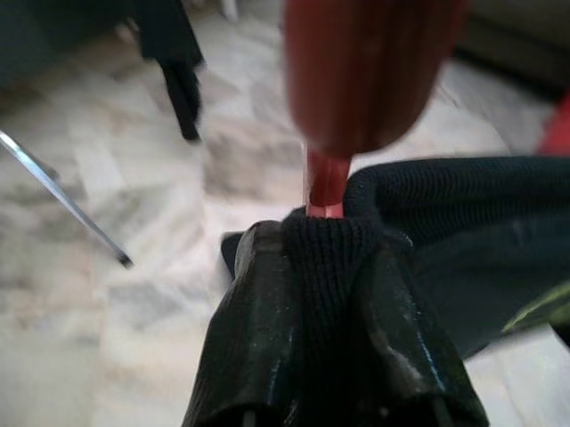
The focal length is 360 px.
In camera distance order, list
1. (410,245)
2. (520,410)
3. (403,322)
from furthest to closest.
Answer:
(520,410)
(410,245)
(403,322)

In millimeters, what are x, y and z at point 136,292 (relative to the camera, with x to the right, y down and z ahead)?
(-384, 196, 890)

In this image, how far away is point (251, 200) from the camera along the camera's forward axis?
1022mm

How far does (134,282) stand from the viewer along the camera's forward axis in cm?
90.5

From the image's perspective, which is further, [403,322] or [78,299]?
[78,299]

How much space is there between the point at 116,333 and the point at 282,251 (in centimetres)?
91.4

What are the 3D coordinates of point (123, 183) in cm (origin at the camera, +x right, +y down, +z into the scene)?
(-51.0, -9.2, 108.7)

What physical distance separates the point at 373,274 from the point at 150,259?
958mm

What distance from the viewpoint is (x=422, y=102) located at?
0.241 ft

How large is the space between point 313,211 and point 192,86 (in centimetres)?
94.6

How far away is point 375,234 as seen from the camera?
0.243ft

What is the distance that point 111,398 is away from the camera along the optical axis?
0.774m

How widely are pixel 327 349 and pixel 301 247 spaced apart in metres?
0.020

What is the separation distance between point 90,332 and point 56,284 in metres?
0.173

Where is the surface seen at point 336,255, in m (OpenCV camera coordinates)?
(0.009, 0.008, 0.071)

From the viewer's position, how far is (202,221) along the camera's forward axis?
3.254 feet

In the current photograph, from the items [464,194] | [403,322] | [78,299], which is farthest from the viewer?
[78,299]

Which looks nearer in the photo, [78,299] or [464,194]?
[464,194]

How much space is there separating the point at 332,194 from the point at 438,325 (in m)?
0.036

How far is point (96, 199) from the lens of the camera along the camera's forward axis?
1.056 meters

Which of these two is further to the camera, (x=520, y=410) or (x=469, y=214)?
(x=520, y=410)

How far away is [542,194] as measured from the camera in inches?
4.43

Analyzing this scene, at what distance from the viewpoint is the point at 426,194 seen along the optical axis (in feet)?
0.341
